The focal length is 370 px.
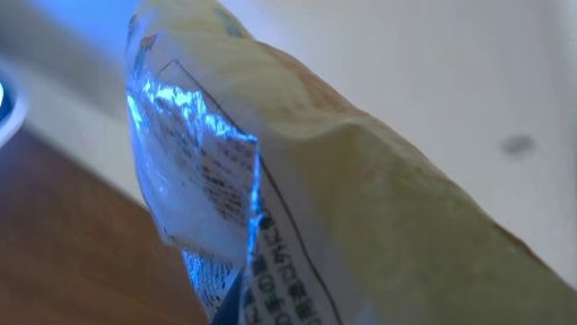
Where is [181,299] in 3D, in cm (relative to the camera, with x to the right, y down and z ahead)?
(-11.8, 15.0, 40.3)

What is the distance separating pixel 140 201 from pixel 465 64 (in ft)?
1.056

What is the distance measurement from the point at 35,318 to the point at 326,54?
11.43 inches

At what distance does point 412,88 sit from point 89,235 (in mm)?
300

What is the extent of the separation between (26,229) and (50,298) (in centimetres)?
5.8

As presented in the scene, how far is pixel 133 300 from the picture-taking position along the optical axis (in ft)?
1.150

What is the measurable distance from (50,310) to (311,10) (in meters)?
0.298

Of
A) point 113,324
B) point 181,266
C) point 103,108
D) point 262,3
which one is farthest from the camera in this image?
point 181,266

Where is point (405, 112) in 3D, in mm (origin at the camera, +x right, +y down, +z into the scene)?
(84, -36, 265)

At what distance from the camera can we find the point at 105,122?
0.952 ft

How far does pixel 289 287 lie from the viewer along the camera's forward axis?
6.5 cm

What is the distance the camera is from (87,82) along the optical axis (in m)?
0.260

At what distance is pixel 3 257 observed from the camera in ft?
0.868

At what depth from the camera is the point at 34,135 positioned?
304 mm

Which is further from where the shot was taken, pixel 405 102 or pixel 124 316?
pixel 124 316

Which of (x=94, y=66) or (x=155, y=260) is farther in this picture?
(x=155, y=260)

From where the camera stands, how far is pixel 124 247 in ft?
1.170

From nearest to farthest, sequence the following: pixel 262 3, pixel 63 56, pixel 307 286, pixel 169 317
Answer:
pixel 307 286 → pixel 262 3 → pixel 63 56 → pixel 169 317

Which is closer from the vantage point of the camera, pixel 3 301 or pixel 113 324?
pixel 3 301

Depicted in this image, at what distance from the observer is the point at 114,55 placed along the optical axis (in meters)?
0.241

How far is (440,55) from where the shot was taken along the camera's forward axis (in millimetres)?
229

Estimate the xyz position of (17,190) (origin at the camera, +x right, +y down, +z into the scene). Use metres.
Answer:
(-0.217, 0.022, 0.283)

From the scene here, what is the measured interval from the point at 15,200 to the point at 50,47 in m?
0.128
